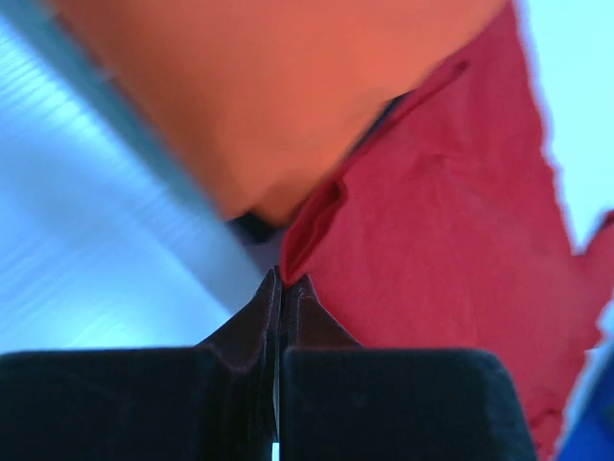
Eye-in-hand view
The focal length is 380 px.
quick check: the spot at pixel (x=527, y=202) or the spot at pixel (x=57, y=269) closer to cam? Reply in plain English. The spot at pixel (x=57, y=269) is closer.
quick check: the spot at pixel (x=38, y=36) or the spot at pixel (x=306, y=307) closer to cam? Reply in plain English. The spot at pixel (x=306, y=307) is closer.
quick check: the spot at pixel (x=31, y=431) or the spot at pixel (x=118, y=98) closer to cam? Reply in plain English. The spot at pixel (x=31, y=431) is closer.
